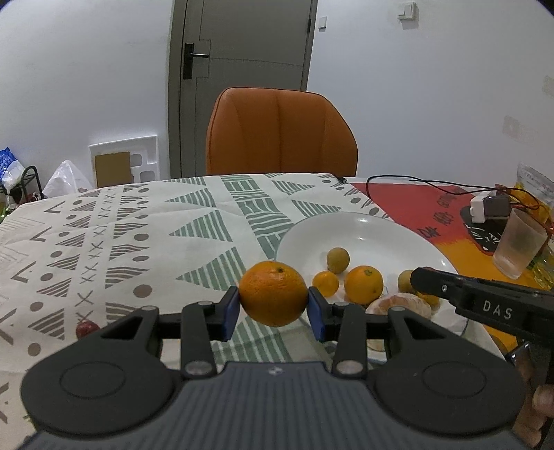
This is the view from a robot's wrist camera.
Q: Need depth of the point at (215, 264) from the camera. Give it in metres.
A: Roughly 0.268 m
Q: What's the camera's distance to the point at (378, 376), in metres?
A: Roughly 0.053 m
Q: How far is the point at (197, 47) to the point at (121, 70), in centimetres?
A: Roughly 47.4 cm
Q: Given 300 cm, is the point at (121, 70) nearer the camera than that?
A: Yes
